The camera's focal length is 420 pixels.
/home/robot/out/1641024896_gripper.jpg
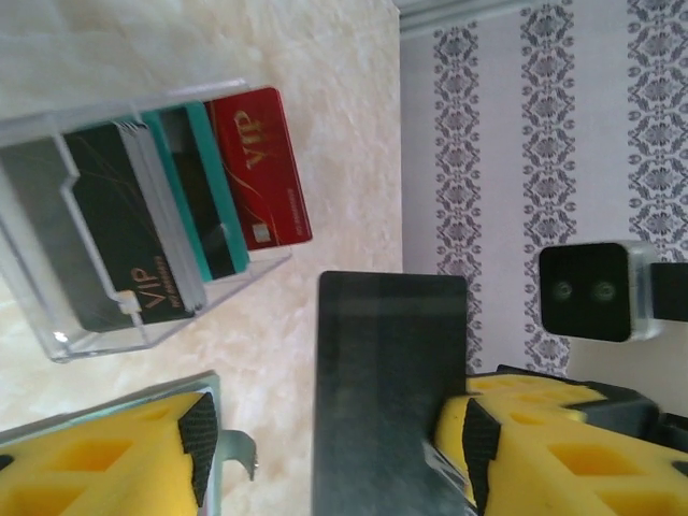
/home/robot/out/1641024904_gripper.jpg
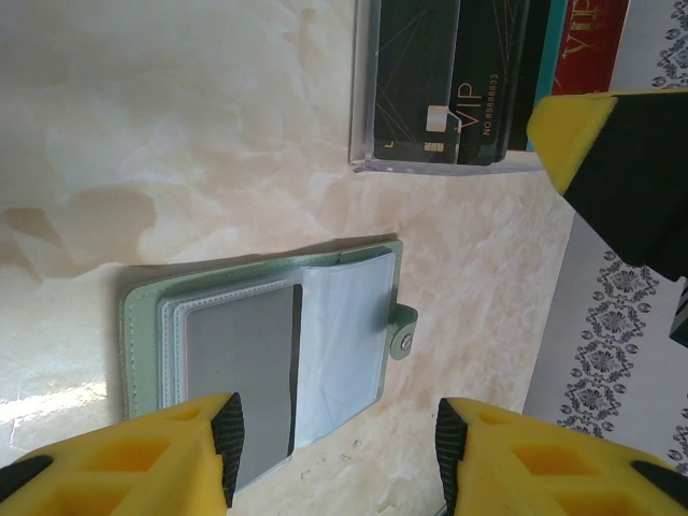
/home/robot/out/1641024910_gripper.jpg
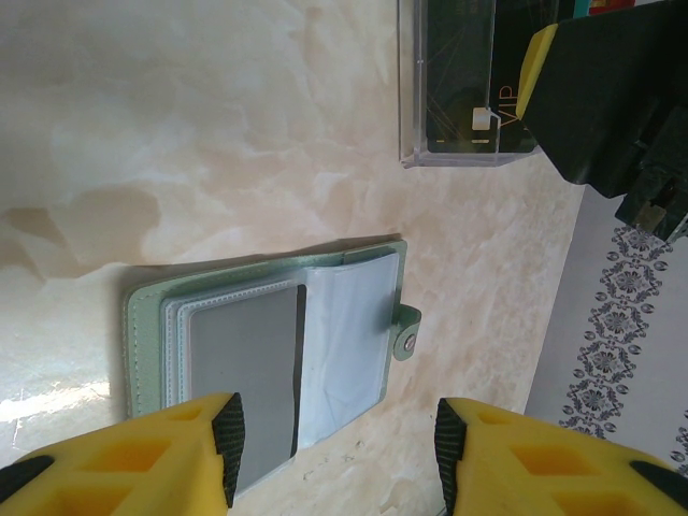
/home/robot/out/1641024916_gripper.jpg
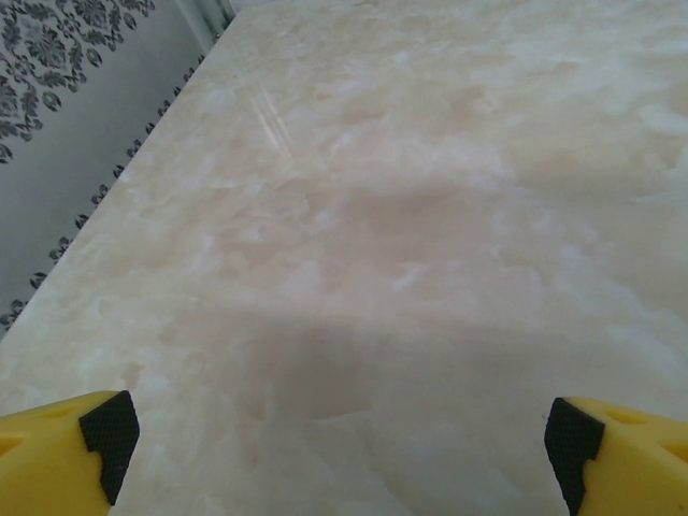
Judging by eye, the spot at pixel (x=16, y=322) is twenty-five centimetres from the camera.
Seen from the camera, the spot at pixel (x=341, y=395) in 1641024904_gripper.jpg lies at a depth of twenty-two centimetres.
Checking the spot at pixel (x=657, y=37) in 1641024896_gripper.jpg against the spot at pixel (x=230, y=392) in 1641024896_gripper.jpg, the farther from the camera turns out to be the spot at pixel (x=657, y=37) in 1641024896_gripper.jpg.
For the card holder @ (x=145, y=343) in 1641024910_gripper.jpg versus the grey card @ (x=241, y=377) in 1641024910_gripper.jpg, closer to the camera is the card holder.
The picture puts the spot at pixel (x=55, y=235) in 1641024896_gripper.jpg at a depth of nineteen centimetres.
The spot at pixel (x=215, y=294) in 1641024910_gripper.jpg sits fifteen centimetres from the camera.
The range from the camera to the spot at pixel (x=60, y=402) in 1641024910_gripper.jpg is thirteen centimetres.
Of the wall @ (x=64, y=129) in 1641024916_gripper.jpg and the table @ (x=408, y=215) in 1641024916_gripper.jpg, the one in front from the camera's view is the table.
